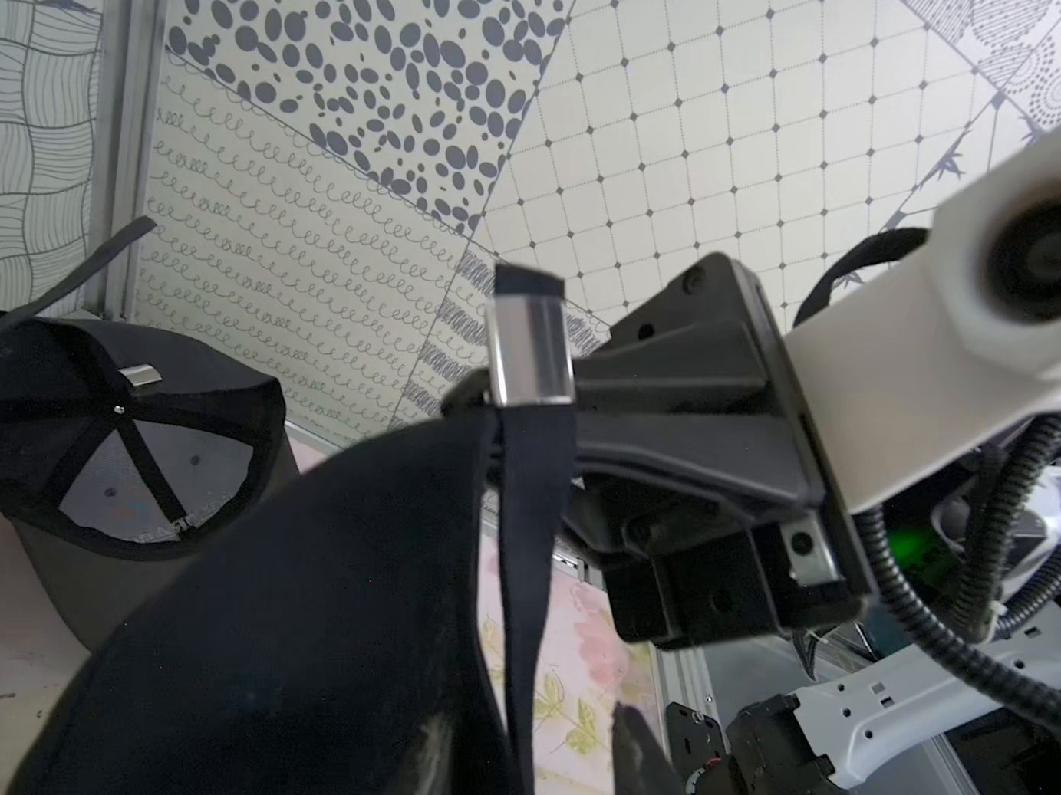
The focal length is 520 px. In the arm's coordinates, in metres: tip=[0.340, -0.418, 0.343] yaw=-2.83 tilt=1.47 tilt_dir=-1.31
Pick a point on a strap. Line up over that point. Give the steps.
Strap: at (528, 557)
Going straight down, the gripper lands: below the picture
Error right in the picture ≈ -0.014 m
Error up in the picture ≈ 0.016 m
Picture right, in the arm's axes = (cos(yaw), sin(yaw)) = (cos(-2.83), sin(-2.83)) = (-0.952, -0.307)
Picture up, in the arm's axes = (-sin(yaw), cos(yaw)) = (0.307, -0.952)
Move = error right × picture right + error up × picture up = -0.014 × (-0.952, -0.307) + 0.016 × (0.307, -0.952) = (0.018, -0.011) m
Goal = tip + move = (0.340, -0.418) + (0.018, -0.011) = (0.358, -0.429) m
Distance to move = √(0.018² + (-0.011)²) = 0.021 m
Lined up to begin with (within 0.02 m)? 0.021 ≥ 0.02, so no
